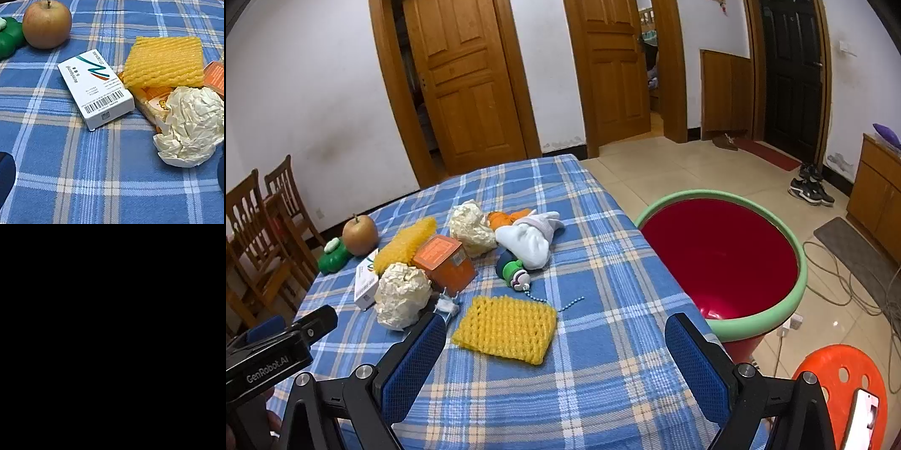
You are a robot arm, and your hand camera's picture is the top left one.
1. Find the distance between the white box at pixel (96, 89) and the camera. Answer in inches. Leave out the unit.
9.2
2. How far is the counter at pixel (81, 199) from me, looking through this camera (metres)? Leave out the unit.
0.173
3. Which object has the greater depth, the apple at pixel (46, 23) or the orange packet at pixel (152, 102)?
apple
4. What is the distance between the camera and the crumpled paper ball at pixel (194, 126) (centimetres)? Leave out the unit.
17.5
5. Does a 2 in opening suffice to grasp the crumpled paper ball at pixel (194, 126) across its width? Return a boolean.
false
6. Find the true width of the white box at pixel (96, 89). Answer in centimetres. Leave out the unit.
4.9
